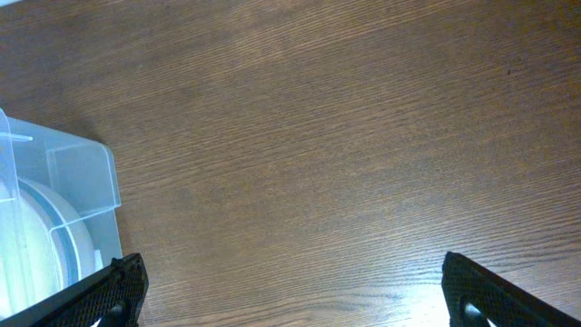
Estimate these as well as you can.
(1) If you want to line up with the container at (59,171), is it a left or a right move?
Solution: Left
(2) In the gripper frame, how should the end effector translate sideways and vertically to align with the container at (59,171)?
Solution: Left: 25.8 cm and down: 7.4 cm
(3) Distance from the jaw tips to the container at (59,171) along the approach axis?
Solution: 22.0 cm
